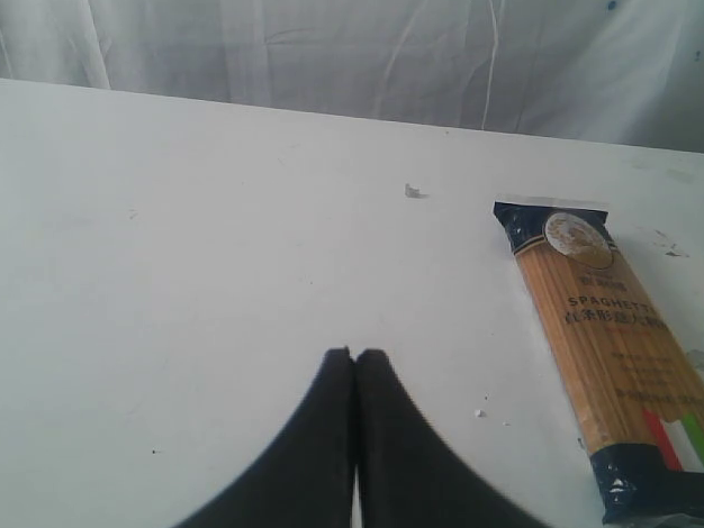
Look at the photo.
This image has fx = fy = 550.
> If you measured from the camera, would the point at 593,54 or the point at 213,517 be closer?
The point at 213,517
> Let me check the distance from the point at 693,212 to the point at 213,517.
Around 0.621 m
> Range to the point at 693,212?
Around 0.564 m
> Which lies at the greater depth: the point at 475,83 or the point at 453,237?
The point at 475,83
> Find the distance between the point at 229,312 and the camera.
Around 0.390 m
